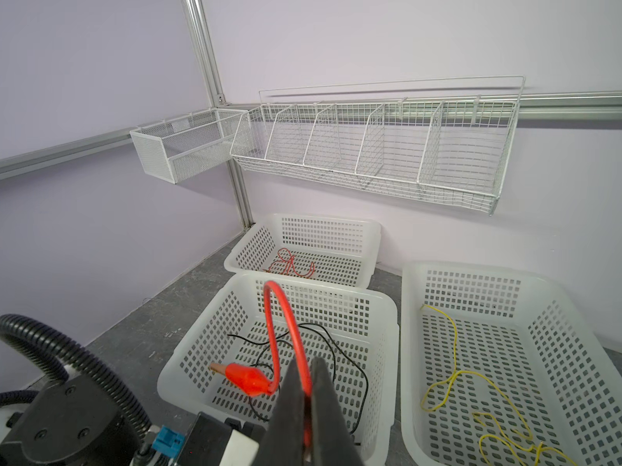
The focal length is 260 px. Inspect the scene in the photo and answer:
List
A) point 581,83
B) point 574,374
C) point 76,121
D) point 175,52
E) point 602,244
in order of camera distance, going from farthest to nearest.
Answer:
point 175,52, point 76,121, point 602,244, point 574,374, point 581,83

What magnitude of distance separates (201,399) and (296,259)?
0.398 meters

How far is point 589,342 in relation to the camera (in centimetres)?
39.1

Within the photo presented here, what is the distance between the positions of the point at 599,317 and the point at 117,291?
1066 mm

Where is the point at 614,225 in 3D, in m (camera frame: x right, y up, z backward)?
(0.494, 0.012, -0.439)

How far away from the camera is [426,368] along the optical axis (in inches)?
19.04

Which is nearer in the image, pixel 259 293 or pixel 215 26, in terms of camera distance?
pixel 259 293

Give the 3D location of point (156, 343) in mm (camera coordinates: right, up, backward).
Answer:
(-351, -232, -590)

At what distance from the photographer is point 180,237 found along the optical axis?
0.799 m

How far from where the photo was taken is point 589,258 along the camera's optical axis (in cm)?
47.9

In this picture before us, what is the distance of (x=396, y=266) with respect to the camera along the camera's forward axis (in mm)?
720

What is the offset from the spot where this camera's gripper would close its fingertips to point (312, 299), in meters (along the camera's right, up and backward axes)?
(0.007, -0.080, -0.447)

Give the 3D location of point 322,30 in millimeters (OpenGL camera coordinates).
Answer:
(24, 397, -533)

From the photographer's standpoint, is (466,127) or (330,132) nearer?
(466,127)

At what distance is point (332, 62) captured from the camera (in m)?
0.555

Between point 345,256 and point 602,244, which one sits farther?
point 345,256

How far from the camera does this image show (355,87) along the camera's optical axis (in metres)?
0.551

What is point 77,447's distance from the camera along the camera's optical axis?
17.0 centimetres

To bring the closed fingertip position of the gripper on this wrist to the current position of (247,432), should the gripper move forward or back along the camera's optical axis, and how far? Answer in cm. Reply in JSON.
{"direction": "back", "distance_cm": 3.2}

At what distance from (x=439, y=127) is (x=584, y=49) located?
0.190m

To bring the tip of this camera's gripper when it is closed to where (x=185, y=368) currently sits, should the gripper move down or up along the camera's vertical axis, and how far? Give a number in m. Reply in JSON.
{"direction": "down", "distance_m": 0.167}

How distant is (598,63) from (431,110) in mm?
209

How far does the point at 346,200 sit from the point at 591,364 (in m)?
0.519

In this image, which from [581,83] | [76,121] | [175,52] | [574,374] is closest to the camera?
[581,83]

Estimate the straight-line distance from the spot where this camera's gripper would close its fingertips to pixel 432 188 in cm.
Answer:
36.4

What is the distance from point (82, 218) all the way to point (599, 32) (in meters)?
0.963

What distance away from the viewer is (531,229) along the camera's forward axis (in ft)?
1.670
